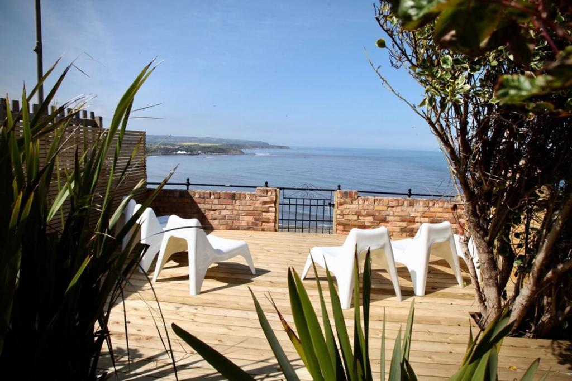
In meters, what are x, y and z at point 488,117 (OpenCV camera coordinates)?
(1.21, -0.44, 2.21)

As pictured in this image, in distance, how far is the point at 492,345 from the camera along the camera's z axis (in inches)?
36.0

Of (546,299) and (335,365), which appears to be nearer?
(335,365)

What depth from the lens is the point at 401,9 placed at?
1.38 ft

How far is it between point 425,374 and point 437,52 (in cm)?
199

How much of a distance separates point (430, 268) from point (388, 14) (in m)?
3.33

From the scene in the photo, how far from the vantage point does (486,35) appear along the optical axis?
413 mm

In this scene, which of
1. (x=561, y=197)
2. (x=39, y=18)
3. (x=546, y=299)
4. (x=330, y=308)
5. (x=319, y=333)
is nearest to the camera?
(x=319, y=333)

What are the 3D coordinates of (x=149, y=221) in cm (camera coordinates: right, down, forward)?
(-146, 34, 397)

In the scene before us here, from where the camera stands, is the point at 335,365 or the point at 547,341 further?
the point at 547,341

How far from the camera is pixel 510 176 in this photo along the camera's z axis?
240 cm

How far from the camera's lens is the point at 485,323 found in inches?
108

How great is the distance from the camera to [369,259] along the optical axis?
39.2 inches

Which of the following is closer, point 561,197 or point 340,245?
point 561,197

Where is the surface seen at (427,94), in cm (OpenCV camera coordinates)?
(82, -56, 214)

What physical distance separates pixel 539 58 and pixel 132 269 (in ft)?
6.80

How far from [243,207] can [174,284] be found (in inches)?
104

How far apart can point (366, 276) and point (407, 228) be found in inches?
214

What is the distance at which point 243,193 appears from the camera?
241 inches

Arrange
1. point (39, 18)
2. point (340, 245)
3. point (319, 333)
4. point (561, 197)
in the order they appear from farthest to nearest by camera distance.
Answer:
point (340, 245), point (39, 18), point (561, 197), point (319, 333)

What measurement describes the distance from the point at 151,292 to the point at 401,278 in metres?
2.64

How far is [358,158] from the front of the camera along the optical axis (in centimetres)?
6006

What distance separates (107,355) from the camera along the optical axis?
91.0 inches
